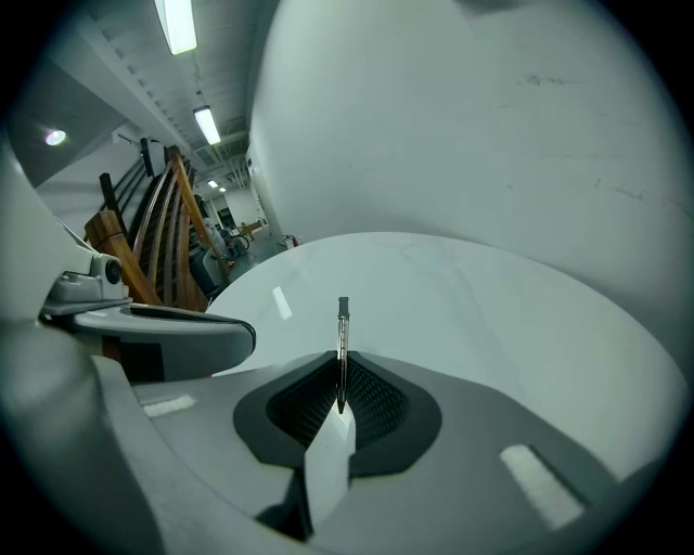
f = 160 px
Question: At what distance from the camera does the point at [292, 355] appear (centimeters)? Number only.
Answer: 19.4

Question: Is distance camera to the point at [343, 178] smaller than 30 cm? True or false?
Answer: False

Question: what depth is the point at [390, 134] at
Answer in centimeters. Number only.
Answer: 33.6

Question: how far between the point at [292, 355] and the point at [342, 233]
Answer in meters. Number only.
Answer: 0.717

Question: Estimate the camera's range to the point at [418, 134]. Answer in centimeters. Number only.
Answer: 28.1

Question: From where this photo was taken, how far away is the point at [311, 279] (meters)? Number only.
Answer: 0.348

